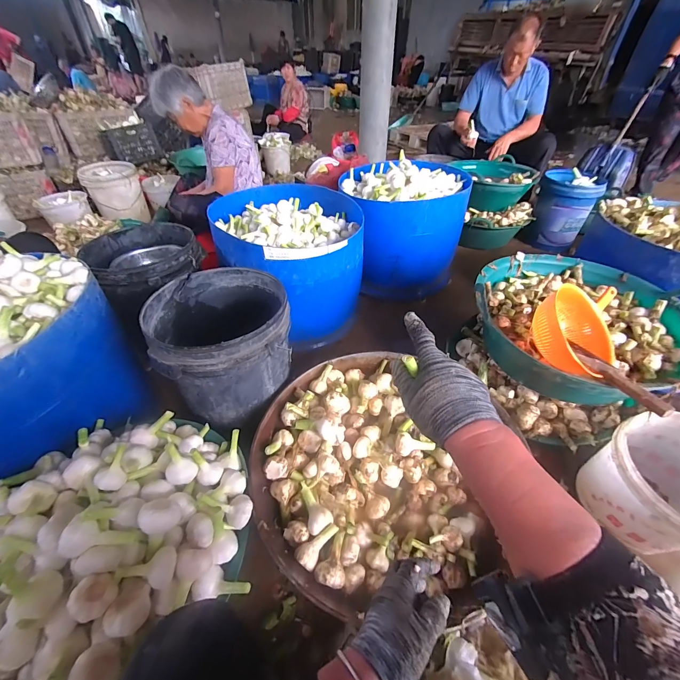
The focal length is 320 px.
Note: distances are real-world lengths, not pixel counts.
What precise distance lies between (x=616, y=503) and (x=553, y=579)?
69.8 centimetres

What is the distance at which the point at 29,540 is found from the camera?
0.539m

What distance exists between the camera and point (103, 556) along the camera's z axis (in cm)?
52.7

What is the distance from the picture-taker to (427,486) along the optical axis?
776 mm

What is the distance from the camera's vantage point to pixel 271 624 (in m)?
0.681

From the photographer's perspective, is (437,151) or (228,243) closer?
(228,243)

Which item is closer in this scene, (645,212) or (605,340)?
(605,340)

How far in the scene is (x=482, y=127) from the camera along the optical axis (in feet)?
7.314

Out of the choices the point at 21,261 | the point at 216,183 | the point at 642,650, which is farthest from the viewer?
the point at 216,183

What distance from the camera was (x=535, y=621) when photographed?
23.5cm

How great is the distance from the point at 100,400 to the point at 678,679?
42.75 inches

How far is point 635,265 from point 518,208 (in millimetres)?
1053

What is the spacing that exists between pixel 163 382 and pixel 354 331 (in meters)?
0.773

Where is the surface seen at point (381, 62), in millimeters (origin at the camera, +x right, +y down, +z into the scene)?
(212, -1403, 1605)

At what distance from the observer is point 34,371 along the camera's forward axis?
67.6 cm

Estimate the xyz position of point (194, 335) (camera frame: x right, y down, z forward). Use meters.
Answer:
(-0.464, -0.014, 1.013)

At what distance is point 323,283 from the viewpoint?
1085 mm

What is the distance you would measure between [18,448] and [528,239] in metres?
2.440

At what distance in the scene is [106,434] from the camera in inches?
30.80

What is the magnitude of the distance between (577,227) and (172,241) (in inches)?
81.84

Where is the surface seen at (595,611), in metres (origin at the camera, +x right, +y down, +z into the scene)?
(0.166, 0.177, 0.207)

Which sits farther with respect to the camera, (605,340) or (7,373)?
(605,340)

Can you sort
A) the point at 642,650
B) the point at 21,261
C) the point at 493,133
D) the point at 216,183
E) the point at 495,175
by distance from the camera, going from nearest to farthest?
the point at 642,650 < the point at 21,261 < the point at 216,183 < the point at 495,175 < the point at 493,133
